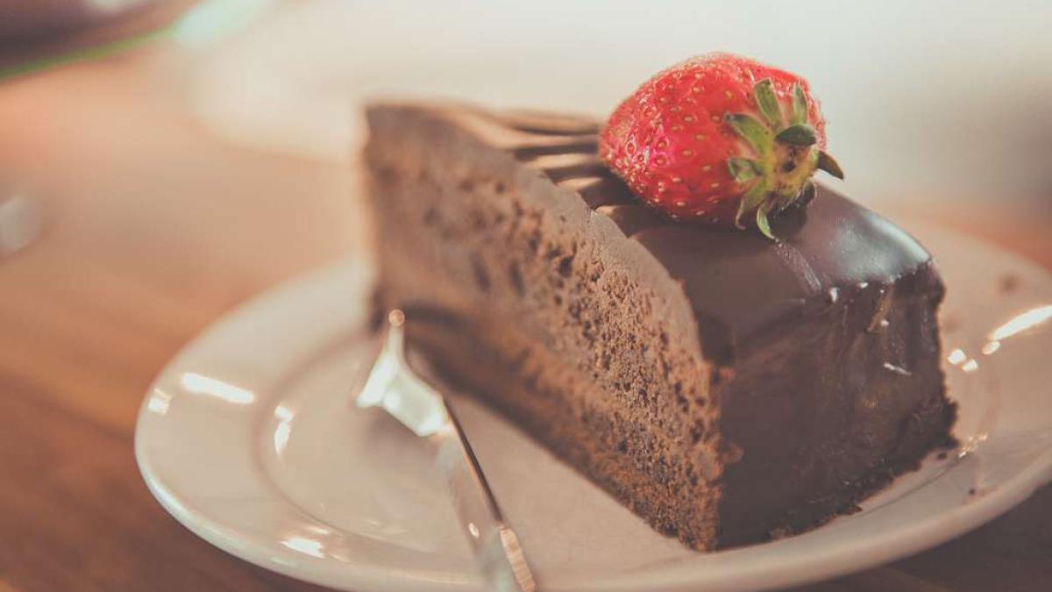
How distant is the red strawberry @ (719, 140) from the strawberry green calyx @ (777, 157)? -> Straight line: 1.0 centimetres.
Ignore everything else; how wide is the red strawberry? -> 2.7 centimetres, roughly.
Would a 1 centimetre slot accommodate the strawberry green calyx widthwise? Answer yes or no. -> no
